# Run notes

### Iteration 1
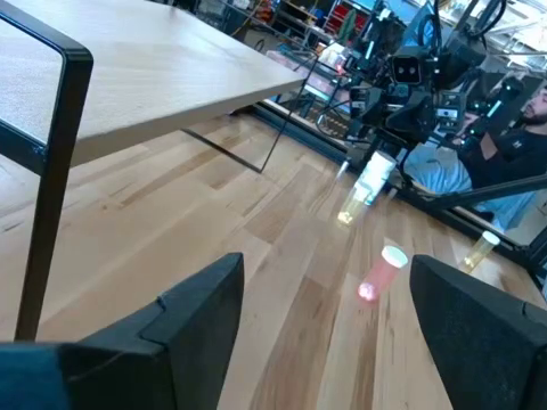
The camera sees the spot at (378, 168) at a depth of 58.7 centimetres.
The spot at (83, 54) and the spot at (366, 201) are 54.1 centimetres apart.
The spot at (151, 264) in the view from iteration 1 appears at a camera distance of 31.0 centimetres.
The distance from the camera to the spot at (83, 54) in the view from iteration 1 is 11.4 centimetres.

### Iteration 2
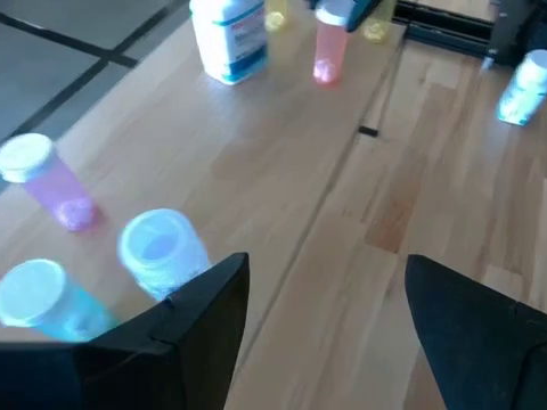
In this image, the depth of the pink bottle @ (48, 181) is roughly 19.9 centimetres.

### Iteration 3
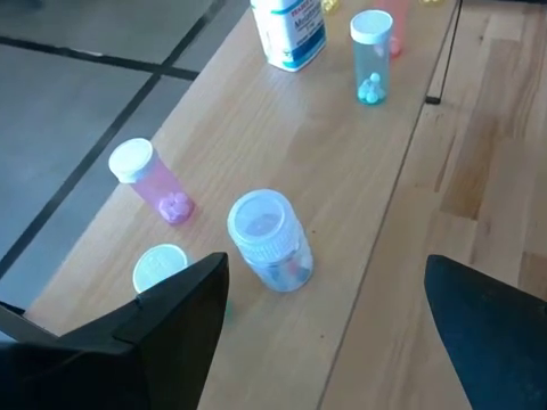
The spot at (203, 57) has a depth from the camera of 203.2 centimetres.
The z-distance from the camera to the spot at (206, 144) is 28.9 centimetres.
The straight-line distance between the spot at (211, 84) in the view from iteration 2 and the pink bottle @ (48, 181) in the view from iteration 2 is 15.2 centimetres.
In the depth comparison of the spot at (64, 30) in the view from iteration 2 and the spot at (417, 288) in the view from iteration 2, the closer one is the spot at (417, 288) in the view from iteration 2.
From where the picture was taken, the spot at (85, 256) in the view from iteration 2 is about 22.7 centimetres away.
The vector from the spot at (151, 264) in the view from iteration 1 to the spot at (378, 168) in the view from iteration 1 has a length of 40.2 centimetres.
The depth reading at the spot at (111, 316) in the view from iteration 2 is 20.0 centimetres.
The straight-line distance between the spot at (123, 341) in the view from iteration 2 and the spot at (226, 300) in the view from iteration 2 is 2.5 centimetres.
